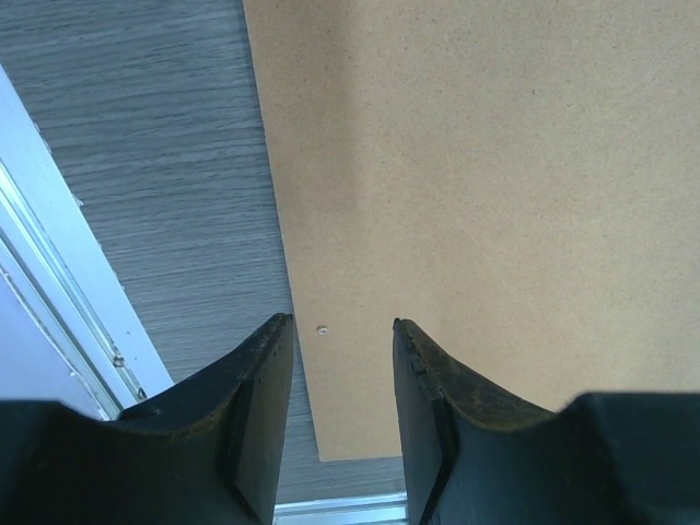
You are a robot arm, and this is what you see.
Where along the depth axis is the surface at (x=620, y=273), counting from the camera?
22cm
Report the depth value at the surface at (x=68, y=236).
21cm
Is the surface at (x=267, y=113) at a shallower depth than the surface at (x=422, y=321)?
yes
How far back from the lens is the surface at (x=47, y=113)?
16cm
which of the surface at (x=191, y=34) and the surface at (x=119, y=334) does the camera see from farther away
the surface at (x=119, y=334)
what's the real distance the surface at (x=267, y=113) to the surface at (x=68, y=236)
12cm
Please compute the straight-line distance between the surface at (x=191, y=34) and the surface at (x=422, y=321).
15cm
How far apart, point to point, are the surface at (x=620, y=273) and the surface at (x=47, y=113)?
24cm
